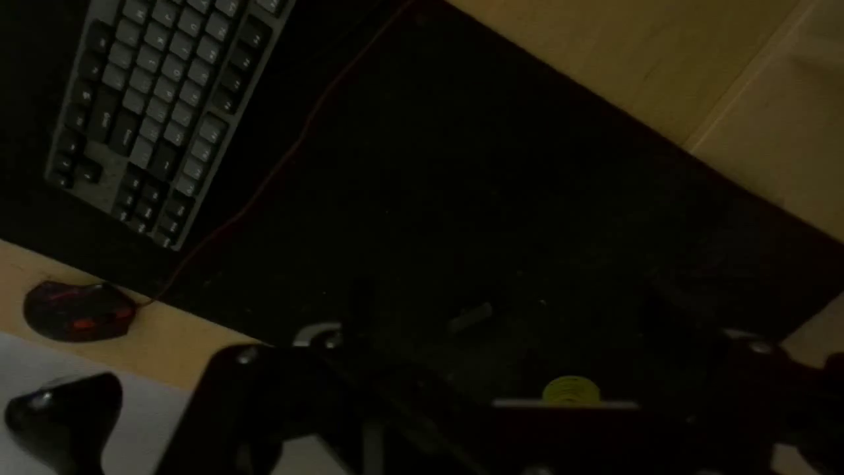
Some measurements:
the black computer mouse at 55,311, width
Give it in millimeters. 60
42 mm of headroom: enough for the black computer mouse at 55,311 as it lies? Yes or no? Yes.
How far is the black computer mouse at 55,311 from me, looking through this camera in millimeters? 492
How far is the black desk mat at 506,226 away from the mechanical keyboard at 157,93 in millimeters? 318
